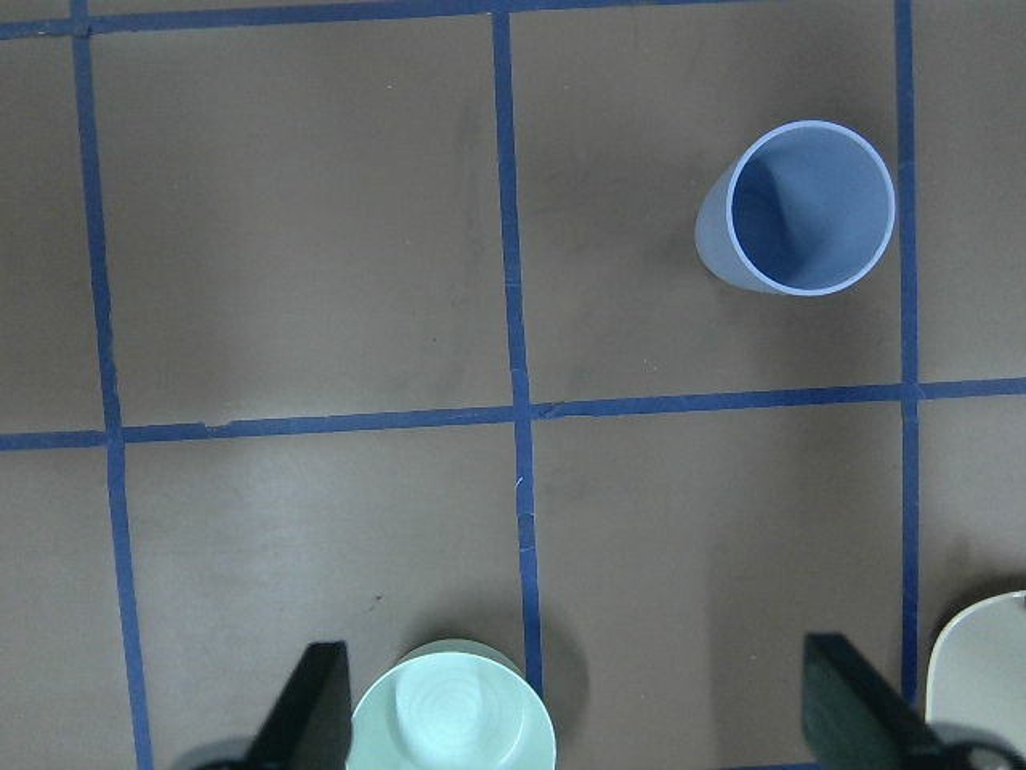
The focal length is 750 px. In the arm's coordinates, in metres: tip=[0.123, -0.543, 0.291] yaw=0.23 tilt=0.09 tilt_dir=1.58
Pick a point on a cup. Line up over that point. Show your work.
Cup: at (795, 223)
Spot straight below the gripper: (528, 471)
Error right in the picture ≈ 0.154 m
Error up in the picture ≈ 0.142 m
Picture right, in the arm's axes = (cos(yaw), sin(yaw)) = (cos(0.23), sin(0.23)) = (0.974, 0.228)
Picture up, in the arm's axes = (-sin(yaw), cos(yaw)) = (-0.228, 0.974)
Move = error right × picture right + error up × picture up = 0.154 × (0.974, 0.228) + 0.142 × (-0.228, 0.974) = (0.118, 0.173) m
New position = tip + move = (0.123, -0.543) + (0.118, 0.173) = (0.241, -0.370) m
Length of the move = √(0.118² + 0.173²) = 0.209 m
Lined up before moving (within 0.02 m)? 0.209 ≥ 0.02, so no
